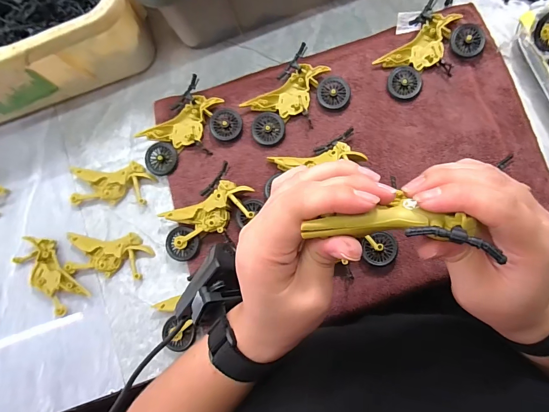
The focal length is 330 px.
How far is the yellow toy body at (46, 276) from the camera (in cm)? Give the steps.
Edges: (25, 236), (64, 316)
True size ~ 10.1 cm
Size in pixels = sqrt((64 - 25)**2 + (316 - 236)**2) = 89 px
Distance = focal length * true size / size in pixels = 330 * 10.1 / 89 = 37.4 cm
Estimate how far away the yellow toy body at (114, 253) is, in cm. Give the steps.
Edges: (70, 242), (153, 251)
True size ~ 9.6 cm
Size in pixels = sqrt((153 - 70)**2 + (251 - 242)**2) = 83 px
Distance = focal length * true size / size in pixels = 330 * 9.6 / 83 = 38.2 cm
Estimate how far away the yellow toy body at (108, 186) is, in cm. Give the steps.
Edges: (77, 178), (154, 177)
True size ~ 9.1 cm
Size in pixels = sqrt((154 - 77)**2 + (178 - 177)**2) = 77 px
Distance = focal length * true size / size in pixels = 330 * 9.1 / 77 = 39.0 cm
